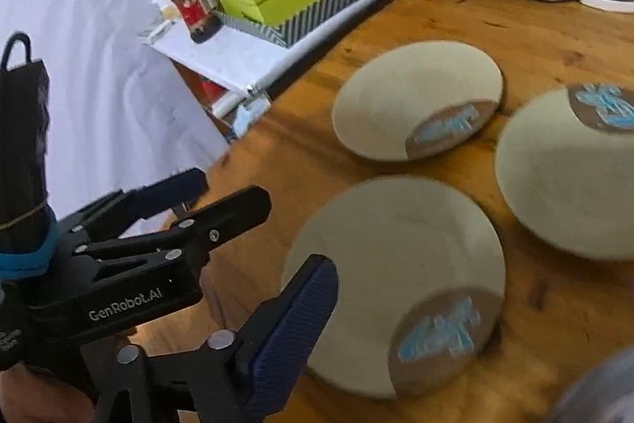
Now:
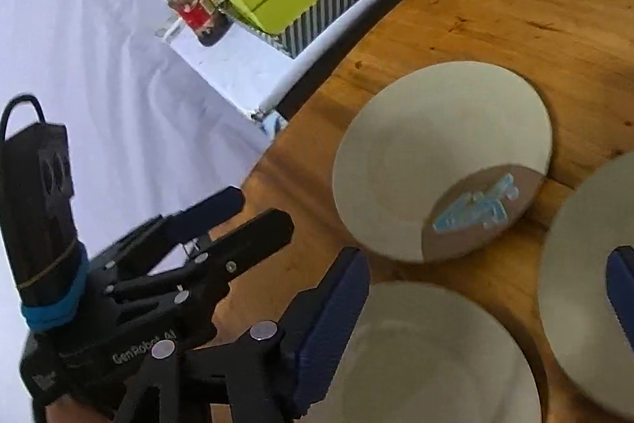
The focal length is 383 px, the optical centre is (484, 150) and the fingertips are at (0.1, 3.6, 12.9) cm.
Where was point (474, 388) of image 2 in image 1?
[446, 252]
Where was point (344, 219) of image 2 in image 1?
[342, 140]
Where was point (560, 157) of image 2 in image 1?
[508, 101]
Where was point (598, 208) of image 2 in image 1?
[535, 125]
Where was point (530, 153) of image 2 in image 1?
[486, 93]
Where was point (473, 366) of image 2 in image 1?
[446, 232]
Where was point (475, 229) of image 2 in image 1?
[447, 137]
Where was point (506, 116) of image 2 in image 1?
[468, 73]
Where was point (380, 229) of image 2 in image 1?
[372, 144]
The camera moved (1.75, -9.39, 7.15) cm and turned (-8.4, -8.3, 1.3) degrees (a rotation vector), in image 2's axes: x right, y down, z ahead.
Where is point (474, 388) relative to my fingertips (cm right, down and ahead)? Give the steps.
Same point in image 1: (446, 252)
Lens distortion: too large to triangulate
Depth ≈ 16.9 cm
Right of the camera ≈ -0.5 cm
Down from the camera ≈ 12.2 cm
From the fingertips = (right, down, depth) − fingertips = (-0.5, 12.2, 16.9) − (0.1, 3.6, 12.9) = (-0.6, 8.6, 4.0) cm
Between the fingers? no
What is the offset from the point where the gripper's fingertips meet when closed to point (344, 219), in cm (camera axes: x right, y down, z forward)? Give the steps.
Same point in image 1: (342, 140)
Lens distortion: small
With the camera's turn undone = (342, 140) rotated by (8.4, 8.3, -1.3) degrees = (400, 87)
Disparity in y = 87 − 219 = -132 px
Pixels from centre = 87 − 150 = -63 px
Depth = (focal length × move down − pixels from centre × move ahead) ÷ disparity = (383 × (-9.39) − (-63) × 7.15) ÷ (-132) = (-3596.37 − (-450.45)) ÷ (-132) = -3145.92 ÷ (-132) = 23.8 cm
Right of the camera ≈ -9.3 cm
Down from the camera ≈ 4.6 cm
From the fingertips = (right, down, depth) − fingertips = (-9.3, 4.6, 23.8) − (0.1, 3.6, 12.9) = (-9.4, 1.0, 10.9) cm
Between the fingers? no
